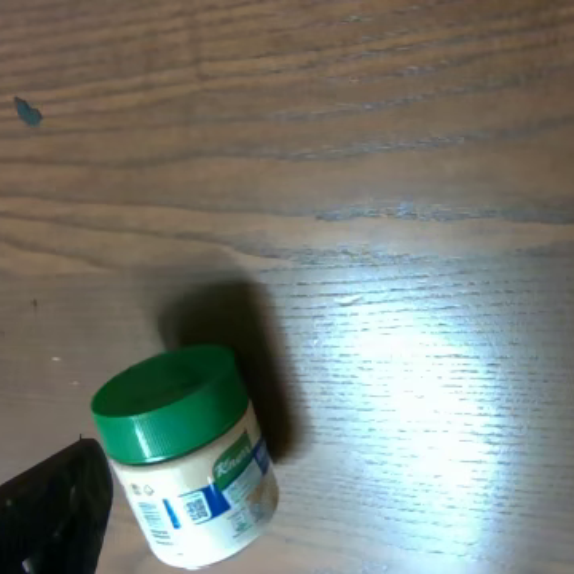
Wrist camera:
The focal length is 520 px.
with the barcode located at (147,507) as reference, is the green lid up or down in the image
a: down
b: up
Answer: b
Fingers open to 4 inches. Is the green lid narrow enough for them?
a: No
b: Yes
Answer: b
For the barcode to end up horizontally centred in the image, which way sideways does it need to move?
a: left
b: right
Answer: b
